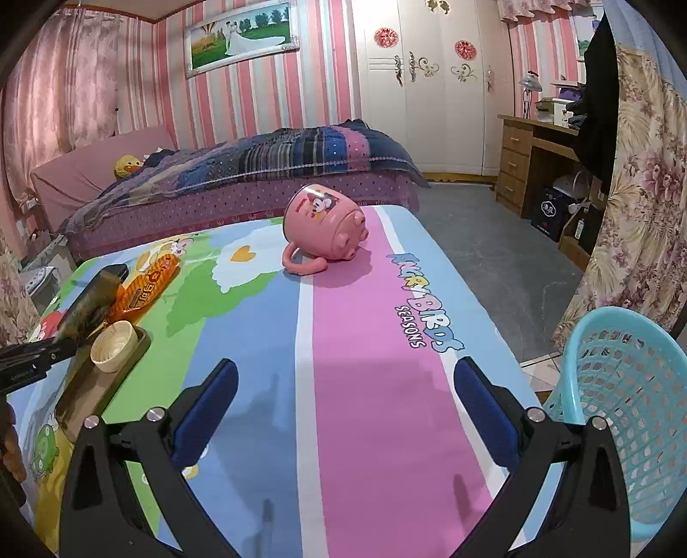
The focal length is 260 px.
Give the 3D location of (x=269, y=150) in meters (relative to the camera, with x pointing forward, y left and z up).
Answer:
(0.967, 0.310, 0.542)

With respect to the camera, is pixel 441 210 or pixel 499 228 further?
pixel 441 210

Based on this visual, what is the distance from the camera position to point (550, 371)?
63.4 centimetres

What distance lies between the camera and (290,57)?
2010 mm

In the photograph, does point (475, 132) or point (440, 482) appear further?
point (475, 132)

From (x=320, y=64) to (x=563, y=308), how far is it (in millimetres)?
2961

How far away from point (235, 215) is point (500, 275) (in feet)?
3.944

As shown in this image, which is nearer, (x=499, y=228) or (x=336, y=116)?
(x=499, y=228)

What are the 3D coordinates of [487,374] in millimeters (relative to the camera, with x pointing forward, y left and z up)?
(164, -104, -67)

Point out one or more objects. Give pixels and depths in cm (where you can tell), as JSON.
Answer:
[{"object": "pink mug", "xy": [326, 227], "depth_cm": 26.1}, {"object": "wooden desk", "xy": [528, 158], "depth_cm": 134.8}, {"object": "bed", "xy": [241, 171], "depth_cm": 94.0}, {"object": "turquoise basket", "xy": [618, 407]}]

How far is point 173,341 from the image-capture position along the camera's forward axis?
0.210m

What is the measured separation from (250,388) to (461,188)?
2.460m

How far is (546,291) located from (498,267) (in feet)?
0.908

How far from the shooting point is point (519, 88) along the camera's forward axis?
164.6cm

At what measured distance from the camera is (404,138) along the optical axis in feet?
6.840

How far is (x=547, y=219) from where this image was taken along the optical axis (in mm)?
1342

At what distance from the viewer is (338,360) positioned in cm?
18.8

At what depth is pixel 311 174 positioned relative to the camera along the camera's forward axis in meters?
0.942
